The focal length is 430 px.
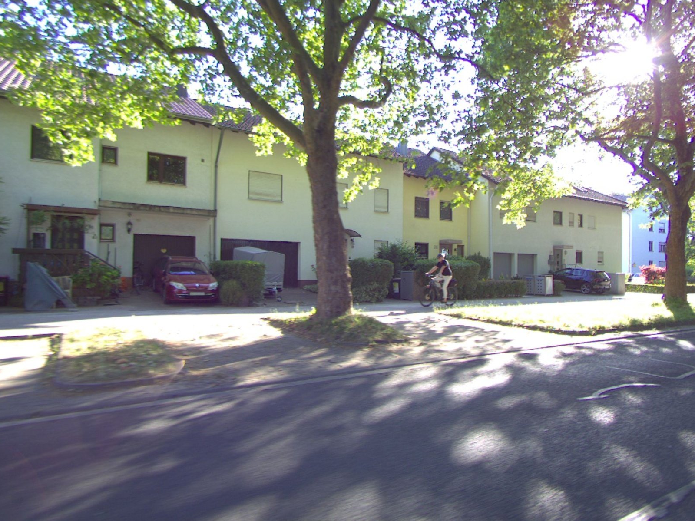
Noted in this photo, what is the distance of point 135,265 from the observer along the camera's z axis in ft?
56.3

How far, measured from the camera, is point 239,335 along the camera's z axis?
7.97 meters

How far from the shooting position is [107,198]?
1525 centimetres

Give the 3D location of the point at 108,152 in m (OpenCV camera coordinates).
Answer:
(-9.39, -4.07, 16.43)

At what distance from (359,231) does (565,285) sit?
14825 millimetres

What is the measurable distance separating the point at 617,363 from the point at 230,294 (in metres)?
10.7

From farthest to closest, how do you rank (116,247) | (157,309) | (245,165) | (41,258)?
(245,165)
(116,247)
(41,258)
(157,309)

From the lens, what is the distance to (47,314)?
10.1 meters

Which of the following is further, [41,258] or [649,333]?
[41,258]

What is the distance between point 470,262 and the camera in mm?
20124

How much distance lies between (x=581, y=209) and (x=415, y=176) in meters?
16.3

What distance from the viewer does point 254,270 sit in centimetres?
1438

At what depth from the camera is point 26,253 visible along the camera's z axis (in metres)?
12.7

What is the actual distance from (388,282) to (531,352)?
40.3ft

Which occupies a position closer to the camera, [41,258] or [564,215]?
[41,258]

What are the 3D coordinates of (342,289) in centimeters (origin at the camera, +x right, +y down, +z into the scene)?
(-10, 57, 868)

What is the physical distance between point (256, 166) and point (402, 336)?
13.9 metres

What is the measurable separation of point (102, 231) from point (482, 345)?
14922mm

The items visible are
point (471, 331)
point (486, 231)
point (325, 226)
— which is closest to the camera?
point (325, 226)

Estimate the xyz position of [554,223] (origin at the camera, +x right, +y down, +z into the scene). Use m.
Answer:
(15.23, -2.61, 32.39)

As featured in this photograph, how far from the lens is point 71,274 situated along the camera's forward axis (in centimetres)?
1309

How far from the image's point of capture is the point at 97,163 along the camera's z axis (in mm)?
16096

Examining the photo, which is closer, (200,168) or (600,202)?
(200,168)
